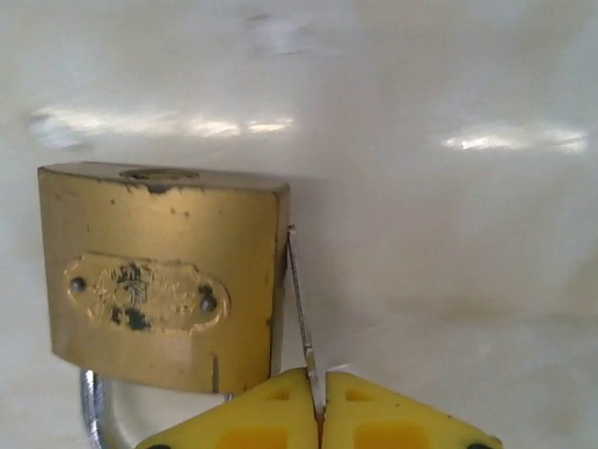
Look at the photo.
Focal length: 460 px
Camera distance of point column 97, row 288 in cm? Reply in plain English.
Maybe 8.3 cm.
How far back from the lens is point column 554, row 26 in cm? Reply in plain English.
8.0 cm or so.
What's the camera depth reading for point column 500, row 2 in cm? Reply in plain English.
About 8.0 cm.
